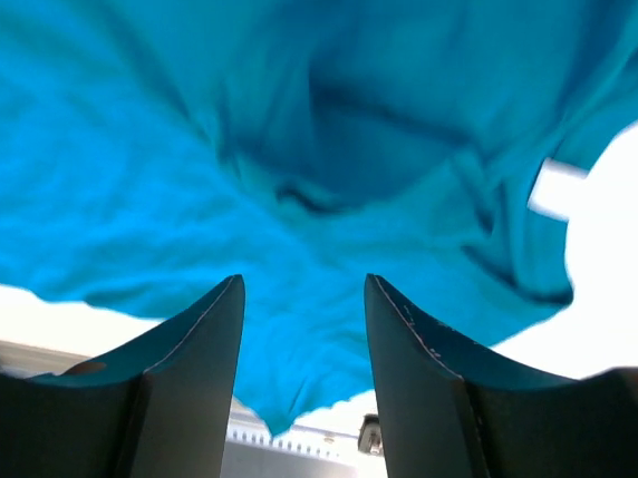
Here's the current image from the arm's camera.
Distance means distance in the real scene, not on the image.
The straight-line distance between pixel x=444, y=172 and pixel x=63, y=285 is 30.3 centimetres.
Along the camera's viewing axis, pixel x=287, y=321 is 34.0 centimetres out.
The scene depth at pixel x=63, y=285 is 34.1 centimetres.
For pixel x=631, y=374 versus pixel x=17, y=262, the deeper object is pixel x=17, y=262.
